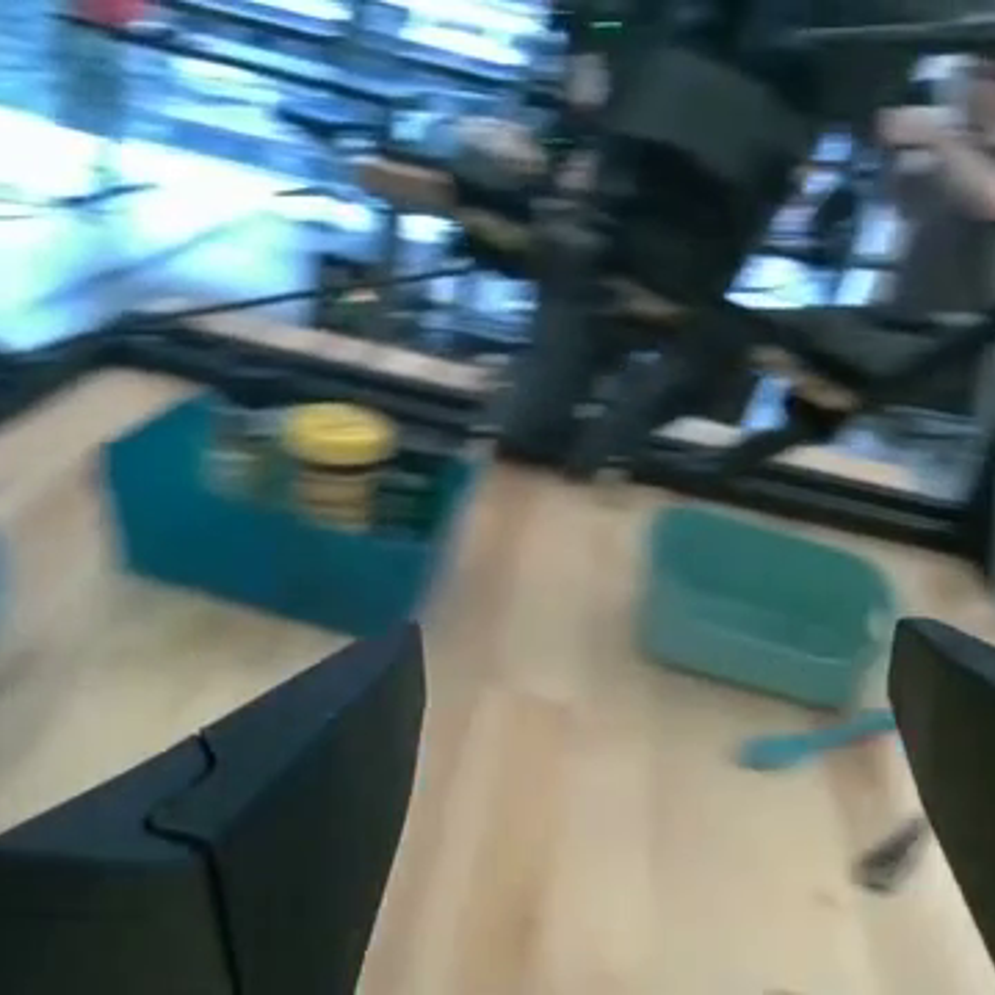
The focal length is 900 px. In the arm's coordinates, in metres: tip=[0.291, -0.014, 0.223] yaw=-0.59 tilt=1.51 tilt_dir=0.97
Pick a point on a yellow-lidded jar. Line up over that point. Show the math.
Yellow-lidded jar: at (338, 438)
Where the gripper would land: below the image
Error right in the image: about -0.115 m
Error up in the image: about 0.326 m
Image right, in the arm's axes = (cos(yaw), sin(yaw)) = (cos(-0.59), sin(-0.59)) = (0.831, -0.556)
Image up, in the arm's axes = (-sin(yaw), cos(yaw)) = (0.556, 0.831)
Move = error right * image right + error up * image up = -0.115 * (0.831, -0.556) + 0.326 * (0.556, 0.831) = (0.086, 0.335) m
New position = tip + move = (0.291, -0.014) + (0.086, 0.335) = (0.377, 0.321) m
Length of the move = sqrt(0.086^2 + 0.335^2) = 0.346 m
Lined up before the move (within 0.02 m)? 0.346 >= 0.02, so no
